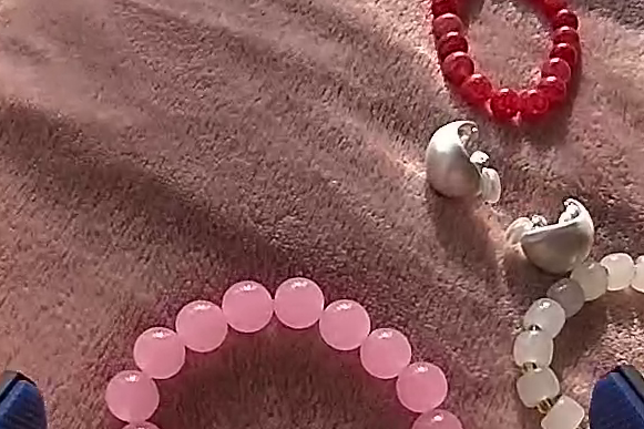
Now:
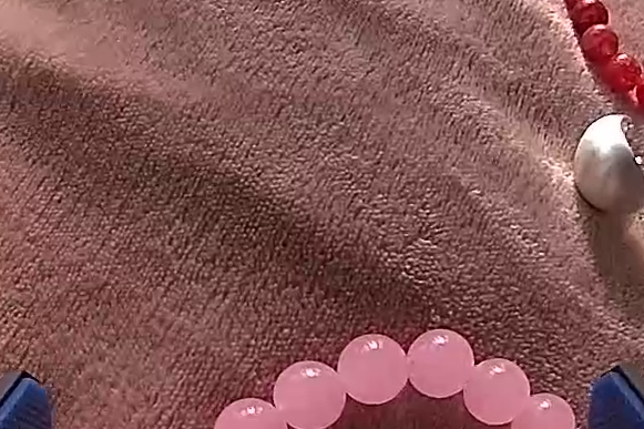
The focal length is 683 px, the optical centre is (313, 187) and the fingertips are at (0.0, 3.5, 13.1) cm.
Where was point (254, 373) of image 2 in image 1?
[165, 312]
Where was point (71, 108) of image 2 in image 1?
[42, 134]
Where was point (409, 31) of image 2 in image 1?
[291, 68]
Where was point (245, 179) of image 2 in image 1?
[161, 178]
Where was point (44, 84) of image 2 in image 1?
[23, 118]
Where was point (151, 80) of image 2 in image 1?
[98, 111]
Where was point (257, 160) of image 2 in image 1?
[170, 164]
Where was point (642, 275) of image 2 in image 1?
[483, 245]
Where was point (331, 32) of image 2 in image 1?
[231, 72]
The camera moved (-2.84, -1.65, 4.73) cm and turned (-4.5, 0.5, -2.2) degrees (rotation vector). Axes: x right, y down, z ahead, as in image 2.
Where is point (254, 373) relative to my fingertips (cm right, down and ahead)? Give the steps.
In image 1: (165, 312)
Lens distortion: small
Corrected for the turn = (165, 312) rotated by (4.5, -0.5, 2.2) degrees = (157, 252)
Shift in y = 252 - 373 = -121 px
Pixels from centre = 252 - 187 = 65 px
Depth = (focal length × move down - pixels from centre × move ahead) / shift = (683 × (-1.65) - 65 × 4.73) / (-121) = (-1126.95 - 307.45) / (-121) = -1434.4 / (-121) = 11.9 cm
Right of the camera = (x - centre x) × depth / focal length = (254 - 313) × 11.9 / 683 = -1.0 cm
Down from the camera = (y - centre y) × depth / focal length = (373 - 187) × 11.9 / 683 = 3.2 cm
Offset = (right, down, depth) - fingertips = (-1.0, 3.2, 11.9) - (0.0, 3.5, 13.1) = (-1.0, -0.3, -1.2) cm
Between the fingers? yes
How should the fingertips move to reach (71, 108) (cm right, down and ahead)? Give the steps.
In image 1: (42, 134)
Lens distortion: large, but it has little effect on this depth
Corrected for the turn = (42, 134) rotated by (4.5, -0.5, 2.2) degrees = (36, 69)
Shift in y = 69 - 108 = -39 px
Pixels from centre = 69 - 187 = -118 px
Depth = (focal length × move down - pixels from centre × move ahead) / shift = (683 × (-1.65) - (-118) × 4.73) / (-39) = (-1126.95 - (-558.14)) / (-39) = -568.81 / (-39) = 14.6 cm
Right of the camera ≈ -5.5 cm
Down from the camera ≈ -1.8 cm
Offset = (right, down, depth) - fingertips = (-5.5, -1.8, 14.6) - (0.0, 3.5, 13.1) = (-5.5, -5.3, 1.5) cm
Between the fingers? no
